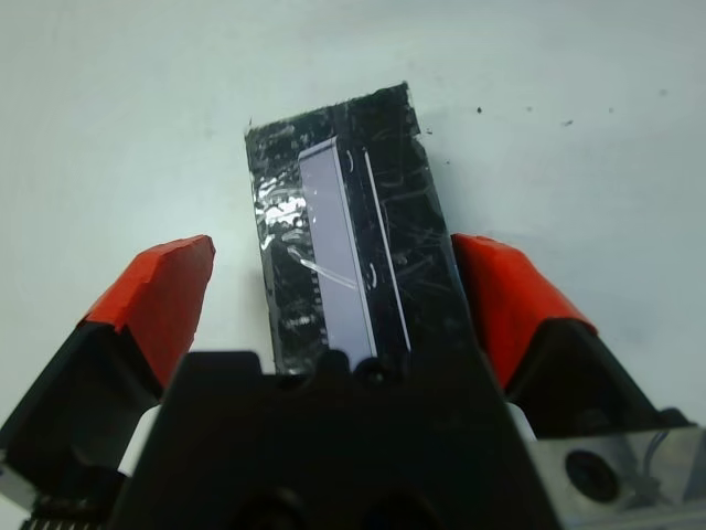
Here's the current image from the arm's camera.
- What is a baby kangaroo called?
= A joey
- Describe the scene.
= A black gripper with red-orange fingertips is positioned around a dark, shiny, box-like object on a white surface. The object looks wrapped in black tape or plastic and has a pale lilac-grey strip along its top. A few small dark specks are scattered on the surface nearby.
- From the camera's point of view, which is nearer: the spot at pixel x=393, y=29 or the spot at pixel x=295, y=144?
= spot at pixel x=295, y=144
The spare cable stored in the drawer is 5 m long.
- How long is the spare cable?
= 5 m
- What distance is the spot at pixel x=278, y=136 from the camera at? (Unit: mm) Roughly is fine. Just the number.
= 112
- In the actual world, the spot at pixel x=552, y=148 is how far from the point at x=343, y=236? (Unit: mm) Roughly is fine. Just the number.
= 84
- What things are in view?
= A dark box-like object with a pale strip, a black gripper with red-orange fingertips, a white surface and some small dark specks.
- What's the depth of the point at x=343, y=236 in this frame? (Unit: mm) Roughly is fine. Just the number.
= 99
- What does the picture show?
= It shows a gripper with its two fingers on either side of a shiny black box-like object on a white surface.
